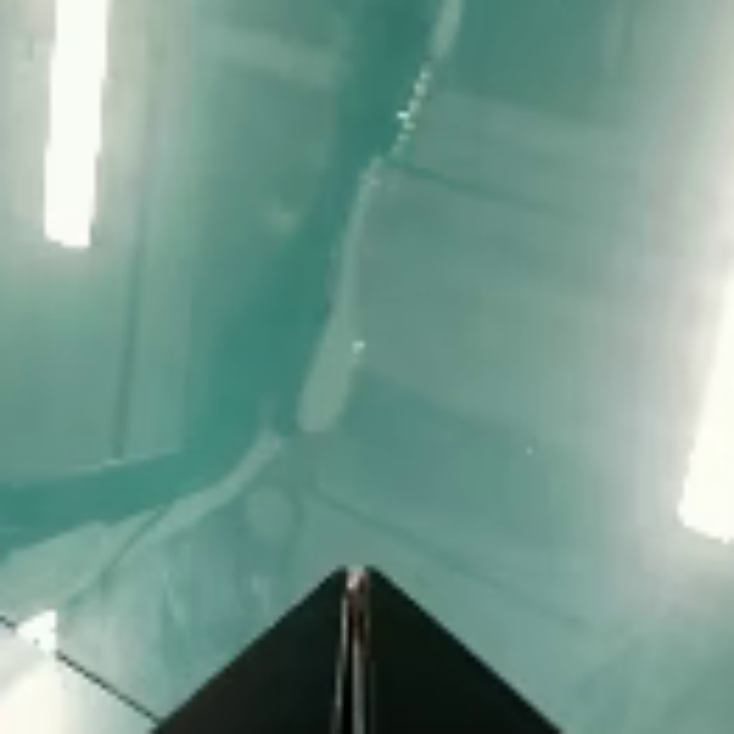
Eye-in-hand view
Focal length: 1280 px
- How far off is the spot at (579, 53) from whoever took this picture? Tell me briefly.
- Its depth is about 0.376 m.
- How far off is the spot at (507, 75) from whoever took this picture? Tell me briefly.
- Its depth is about 0.390 m.
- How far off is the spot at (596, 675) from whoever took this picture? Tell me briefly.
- Its depth is about 0.408 m.
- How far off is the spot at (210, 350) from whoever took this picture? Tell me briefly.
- Its depth is about 0.482 m.
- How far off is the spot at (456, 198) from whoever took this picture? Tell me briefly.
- Its depth is about 0.408 m.
